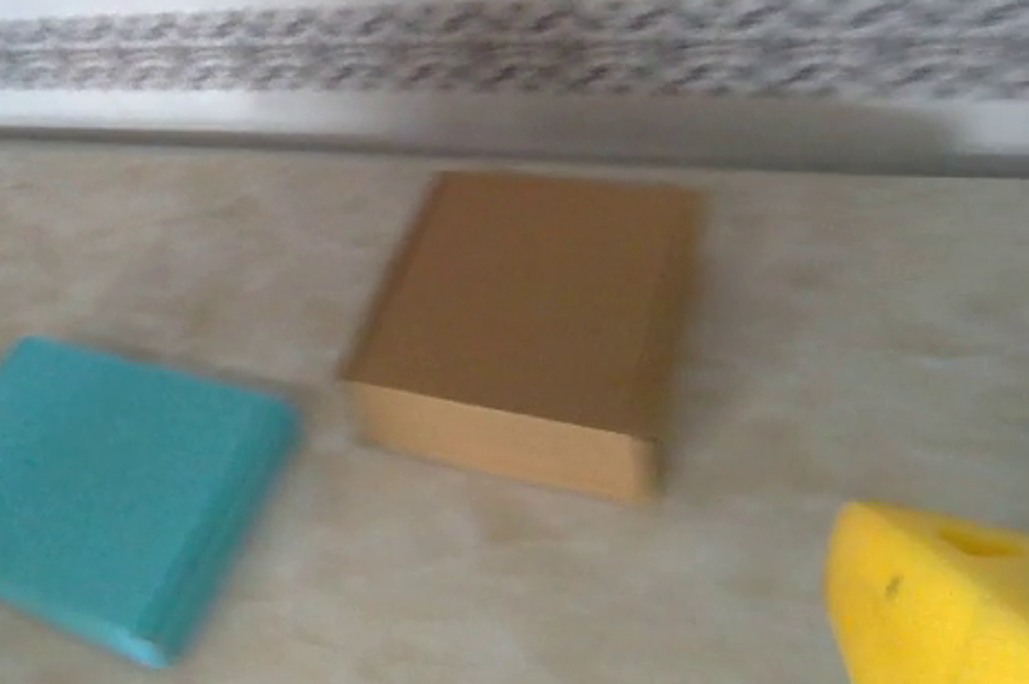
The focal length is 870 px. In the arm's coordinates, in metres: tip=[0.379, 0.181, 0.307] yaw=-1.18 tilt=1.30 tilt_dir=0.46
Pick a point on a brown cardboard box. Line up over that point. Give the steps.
Brown cardboard box: at (516, 343)
Going straight down, the gripper lands: below the image
Offset right in the image ≈ 0.001 m
Offset up in the image ≈ 0.226 m
Image right, in the arm's axes = (cos(yaw), sin(yaw)) = (cos(-1.18), sin(-1.18)) = (0.381, -0.925)
Image up, in the arm's axes = (-sin(yaw), cos(yaw)) = (0.925, 0.381)
Move = offset right × image right + offset up × image up = 0.001 × (0.381, -0.925) + 0.226 × (0.925, 0.381) = (0.209, 0.085) m
Goal = tip + move = (0.379, 0.181) + (0.209, 0.085) = (0.588, 0.266) m
Distance to move = √(0.209² + 0.085²) = 0.226 m
Lined up before the move (within 0.02 m)? 0.226 ≥ 0.02, so no
